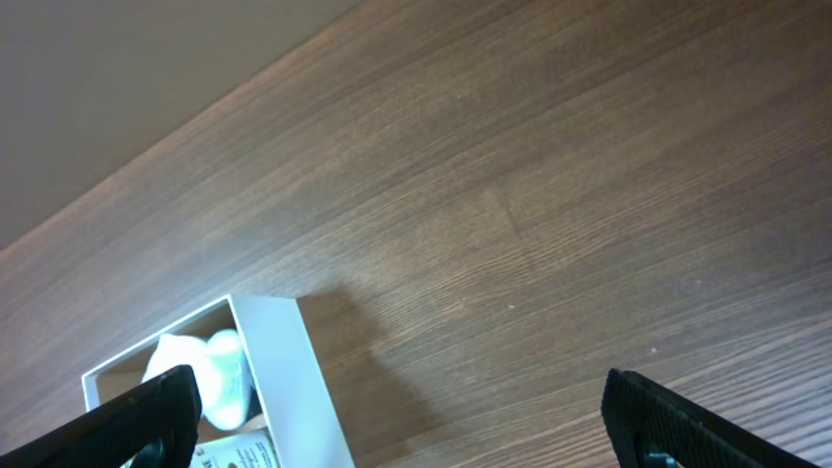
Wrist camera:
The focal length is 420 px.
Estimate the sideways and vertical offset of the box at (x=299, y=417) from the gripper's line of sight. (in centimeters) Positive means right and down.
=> (-9.9, 22.7)
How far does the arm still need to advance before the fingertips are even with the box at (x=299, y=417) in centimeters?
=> 19.3
